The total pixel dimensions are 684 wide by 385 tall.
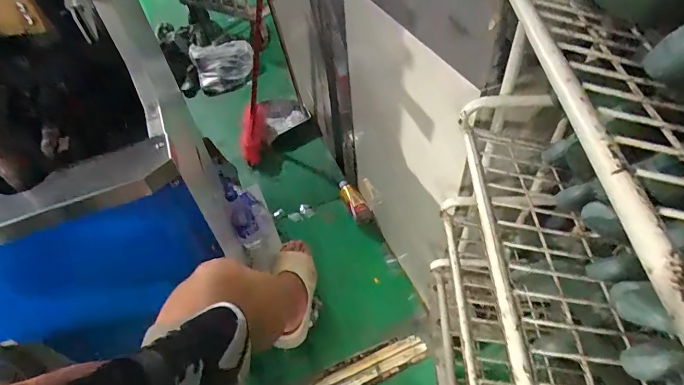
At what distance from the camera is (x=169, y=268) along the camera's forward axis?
26.30 inches

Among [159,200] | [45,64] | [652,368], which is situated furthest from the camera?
[45,64]

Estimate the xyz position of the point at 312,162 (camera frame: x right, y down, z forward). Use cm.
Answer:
(-11.8, -11.8, 153.5)

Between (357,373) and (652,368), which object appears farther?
(357,373)

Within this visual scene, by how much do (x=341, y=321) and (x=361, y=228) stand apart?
0.321 m

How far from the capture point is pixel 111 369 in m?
0.348

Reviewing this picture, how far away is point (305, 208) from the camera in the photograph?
1.425 meters

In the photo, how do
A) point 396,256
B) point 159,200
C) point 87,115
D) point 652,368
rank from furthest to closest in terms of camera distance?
point 396,256, point 87,115, point 159,200, point 652,368

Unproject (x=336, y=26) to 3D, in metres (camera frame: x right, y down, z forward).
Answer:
(-0.020, -0.601, 1.415)

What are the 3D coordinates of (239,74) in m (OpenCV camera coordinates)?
(-0.449, -0.515, 1.711)

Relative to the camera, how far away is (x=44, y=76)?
2.257 ft

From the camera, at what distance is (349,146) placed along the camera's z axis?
1379 millimetres

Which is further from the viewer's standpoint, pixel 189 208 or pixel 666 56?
pixel 189 208

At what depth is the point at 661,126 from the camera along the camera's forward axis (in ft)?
0.920

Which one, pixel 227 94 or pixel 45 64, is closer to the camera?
pixel 45 64

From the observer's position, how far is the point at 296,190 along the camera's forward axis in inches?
61.93

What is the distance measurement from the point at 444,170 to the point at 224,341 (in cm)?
63.1

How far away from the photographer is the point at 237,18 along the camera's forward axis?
5.493ft

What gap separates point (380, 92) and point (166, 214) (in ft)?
4.174

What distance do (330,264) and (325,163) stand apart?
43.1cm

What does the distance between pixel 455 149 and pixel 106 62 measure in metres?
0.693

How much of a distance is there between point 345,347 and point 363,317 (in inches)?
3.91

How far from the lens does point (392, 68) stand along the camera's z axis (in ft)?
5.117
